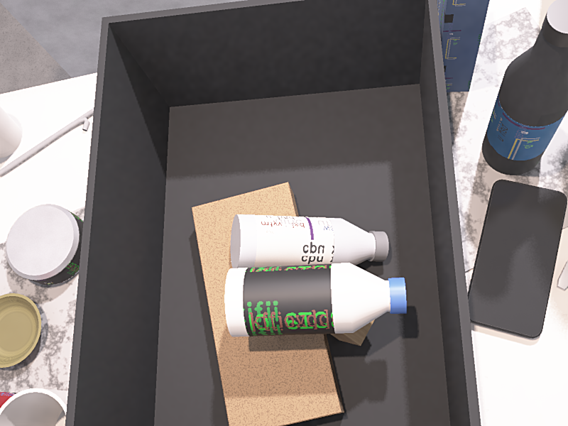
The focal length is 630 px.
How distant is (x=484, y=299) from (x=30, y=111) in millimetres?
571

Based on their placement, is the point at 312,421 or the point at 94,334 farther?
the point at 312,421

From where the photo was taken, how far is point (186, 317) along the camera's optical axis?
2.140 ft

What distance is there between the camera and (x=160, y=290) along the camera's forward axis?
0.666 metres

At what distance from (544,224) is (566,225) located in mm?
23

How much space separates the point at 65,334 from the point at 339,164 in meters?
0.345

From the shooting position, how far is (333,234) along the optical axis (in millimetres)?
588

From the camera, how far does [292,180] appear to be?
26.73 inches

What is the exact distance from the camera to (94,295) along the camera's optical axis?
1.689ft

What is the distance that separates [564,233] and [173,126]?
1.424 feet

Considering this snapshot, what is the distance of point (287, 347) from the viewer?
0.587m

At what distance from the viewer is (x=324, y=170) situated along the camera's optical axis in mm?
677

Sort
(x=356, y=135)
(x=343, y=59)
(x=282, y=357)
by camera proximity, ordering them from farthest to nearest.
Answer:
(x=356, y=135)
(x=343, y=59)
(x=282, y=357)

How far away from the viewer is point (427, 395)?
0.590 m

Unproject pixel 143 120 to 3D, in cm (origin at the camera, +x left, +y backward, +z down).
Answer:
(14.5, -64.8, -9.6)

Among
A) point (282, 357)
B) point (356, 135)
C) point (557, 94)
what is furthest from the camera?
point (356, 135)

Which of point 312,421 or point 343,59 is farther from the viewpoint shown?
point 343,59

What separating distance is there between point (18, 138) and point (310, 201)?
36.5 cm

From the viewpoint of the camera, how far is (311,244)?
58.0 centimetres

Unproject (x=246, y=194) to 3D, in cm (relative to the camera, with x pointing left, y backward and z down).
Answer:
(3.8, -64.2, -1.9)

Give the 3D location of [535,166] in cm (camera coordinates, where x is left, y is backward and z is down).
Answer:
(-25.7, -64.2, -4.8)

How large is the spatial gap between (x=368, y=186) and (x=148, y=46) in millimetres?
264

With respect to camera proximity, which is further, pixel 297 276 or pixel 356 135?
pixel 356 135
